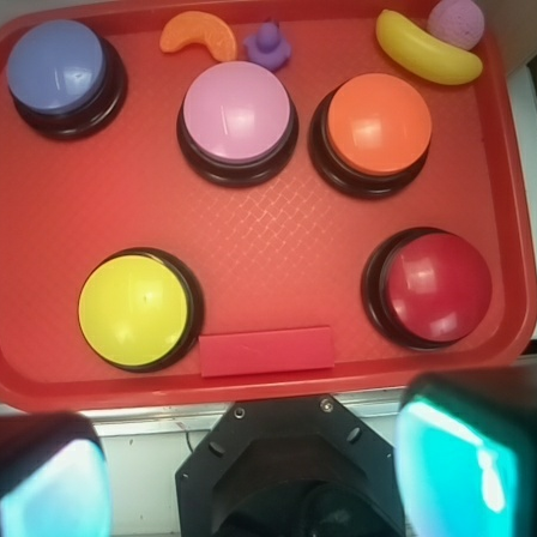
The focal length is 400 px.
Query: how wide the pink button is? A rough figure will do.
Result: 3 inches
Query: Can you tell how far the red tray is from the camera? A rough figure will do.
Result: 11 inches
